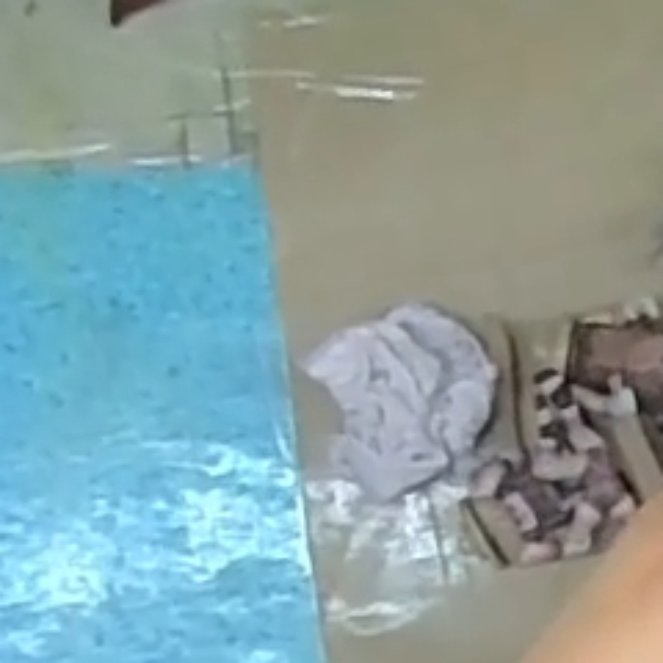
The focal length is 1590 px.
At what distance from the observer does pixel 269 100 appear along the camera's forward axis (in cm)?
56.4

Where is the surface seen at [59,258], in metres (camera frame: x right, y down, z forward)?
(-0.094, -0.025, 0.569)

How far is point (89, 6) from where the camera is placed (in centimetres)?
58.1

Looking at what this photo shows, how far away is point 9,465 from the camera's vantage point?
0.566 metres

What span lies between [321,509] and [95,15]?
0.192 meters

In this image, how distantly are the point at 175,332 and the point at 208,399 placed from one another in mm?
26

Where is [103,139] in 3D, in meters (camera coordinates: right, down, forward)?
(-0.079, -0.066, 0.573)

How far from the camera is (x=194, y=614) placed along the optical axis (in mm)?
551

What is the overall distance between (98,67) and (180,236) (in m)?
0.068

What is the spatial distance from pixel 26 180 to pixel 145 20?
0.070 meters

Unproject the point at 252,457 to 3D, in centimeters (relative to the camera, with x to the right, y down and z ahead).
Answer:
(-2.7, 4.4, 55.5)

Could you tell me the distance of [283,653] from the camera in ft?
1.786

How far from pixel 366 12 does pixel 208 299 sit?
4.48 inches

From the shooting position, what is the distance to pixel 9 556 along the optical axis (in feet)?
1.848

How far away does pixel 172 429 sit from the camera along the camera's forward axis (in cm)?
55.9

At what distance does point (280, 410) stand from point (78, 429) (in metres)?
0.071

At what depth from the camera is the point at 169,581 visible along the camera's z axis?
1.814 ft

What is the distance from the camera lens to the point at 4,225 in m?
0.573
